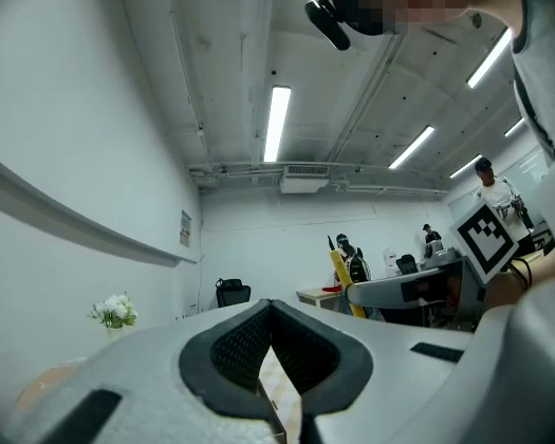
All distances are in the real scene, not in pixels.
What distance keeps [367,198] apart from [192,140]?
4379 mm

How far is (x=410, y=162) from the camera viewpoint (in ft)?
13.008

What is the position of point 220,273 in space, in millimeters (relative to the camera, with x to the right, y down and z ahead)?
(-1123, 1020, 2949)

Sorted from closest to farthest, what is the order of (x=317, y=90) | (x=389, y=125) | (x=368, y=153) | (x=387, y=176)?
1. (x=317, y=90)
2. (x=389, y=125)
3. (x=368, y=153)
4. (x=387, y=176)

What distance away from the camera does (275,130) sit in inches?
75.98

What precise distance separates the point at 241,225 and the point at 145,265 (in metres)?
2.099

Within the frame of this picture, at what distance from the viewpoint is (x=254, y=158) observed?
9.388 feet

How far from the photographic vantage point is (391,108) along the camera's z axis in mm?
2385

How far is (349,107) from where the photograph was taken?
2265 millimetres

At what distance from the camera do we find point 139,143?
1187 millimetres

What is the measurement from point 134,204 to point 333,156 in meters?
3.567

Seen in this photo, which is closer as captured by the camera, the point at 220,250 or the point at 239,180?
the point at 220,250

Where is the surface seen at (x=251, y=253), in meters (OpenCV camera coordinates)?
(-0.540, 0.642, 3.193)

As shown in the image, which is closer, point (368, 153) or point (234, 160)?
point (234, 160)

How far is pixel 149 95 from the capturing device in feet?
4.005

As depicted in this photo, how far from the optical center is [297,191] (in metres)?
3.611

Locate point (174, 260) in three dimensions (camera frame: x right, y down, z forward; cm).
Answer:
(-158.0, 60.2, 215.4)

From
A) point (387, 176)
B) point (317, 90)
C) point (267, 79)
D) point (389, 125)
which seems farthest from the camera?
point (387, 176)

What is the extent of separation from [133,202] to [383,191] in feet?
16.699

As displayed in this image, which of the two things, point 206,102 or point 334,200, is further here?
point 334,200

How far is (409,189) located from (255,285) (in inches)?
193.50

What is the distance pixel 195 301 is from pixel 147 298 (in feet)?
4.311

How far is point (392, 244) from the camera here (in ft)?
12.244
